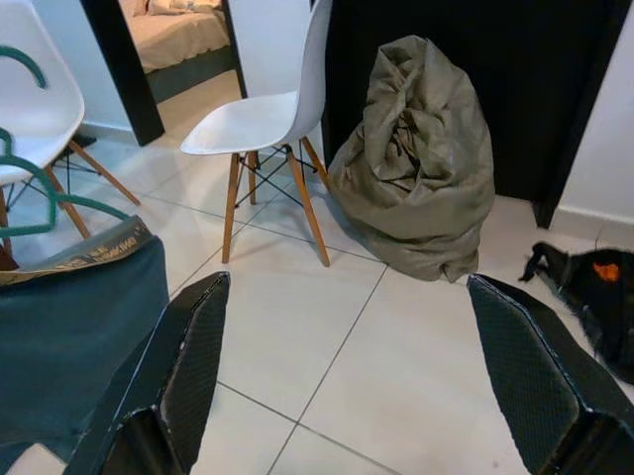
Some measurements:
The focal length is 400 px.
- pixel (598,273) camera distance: 0.995 metres
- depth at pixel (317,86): 1.019 metres
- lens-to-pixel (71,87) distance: 1.270 metres
